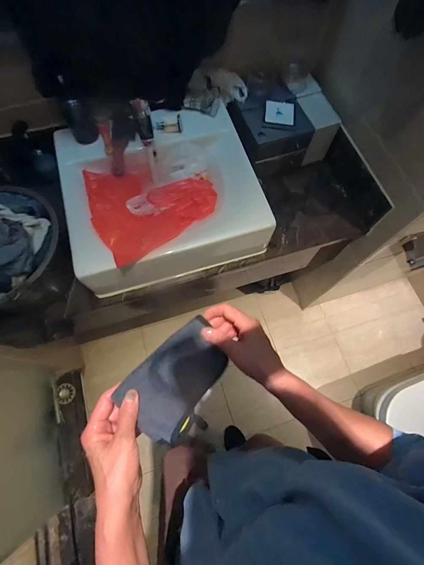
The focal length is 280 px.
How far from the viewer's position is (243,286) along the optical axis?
1265mm

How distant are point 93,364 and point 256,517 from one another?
1.00 m

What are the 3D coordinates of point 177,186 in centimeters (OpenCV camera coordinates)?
(-8.0, -21.9, 64.2)

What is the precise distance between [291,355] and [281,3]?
42.57 inches

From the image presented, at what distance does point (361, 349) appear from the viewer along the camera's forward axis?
114.0cm

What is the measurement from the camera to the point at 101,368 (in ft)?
3.71

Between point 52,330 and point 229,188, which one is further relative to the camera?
point 52,330

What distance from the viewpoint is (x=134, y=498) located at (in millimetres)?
298

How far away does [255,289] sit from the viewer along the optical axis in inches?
49.06

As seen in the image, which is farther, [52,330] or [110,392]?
[52,330]

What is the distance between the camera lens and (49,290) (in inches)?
29.75

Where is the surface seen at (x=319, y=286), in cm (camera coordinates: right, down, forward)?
(43.4, 1.4, 112.6)

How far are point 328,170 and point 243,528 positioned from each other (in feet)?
2.60

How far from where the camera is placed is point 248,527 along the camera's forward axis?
0.888 ft

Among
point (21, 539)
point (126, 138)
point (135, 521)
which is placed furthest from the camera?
point (21, 539)

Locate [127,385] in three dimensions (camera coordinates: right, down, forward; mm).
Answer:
(-103, 127, 343)

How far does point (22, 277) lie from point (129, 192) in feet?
0.93

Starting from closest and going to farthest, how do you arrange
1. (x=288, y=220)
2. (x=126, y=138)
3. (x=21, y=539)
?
(x=126, y=138)
(x=288, y=220)
(x=21, y=539)

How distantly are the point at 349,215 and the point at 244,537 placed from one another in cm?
73.5

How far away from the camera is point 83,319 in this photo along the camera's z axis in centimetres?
110.4

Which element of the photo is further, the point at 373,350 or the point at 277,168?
the point at 373,350

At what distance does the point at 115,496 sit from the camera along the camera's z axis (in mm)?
281

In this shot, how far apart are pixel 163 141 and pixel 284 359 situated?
3.068 ft
